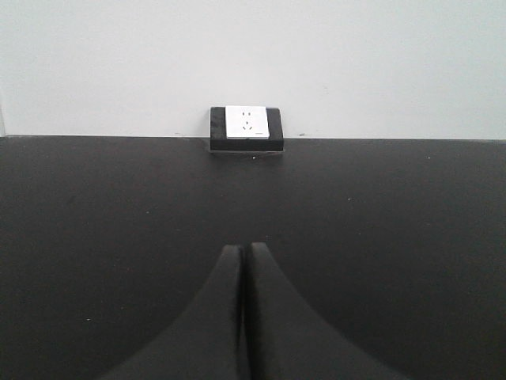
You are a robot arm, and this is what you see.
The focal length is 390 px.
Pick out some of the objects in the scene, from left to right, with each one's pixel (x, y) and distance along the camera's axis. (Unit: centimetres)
black box: [219, 142], 76.1 cm
white power socket: [241, 122], 78.4 cm

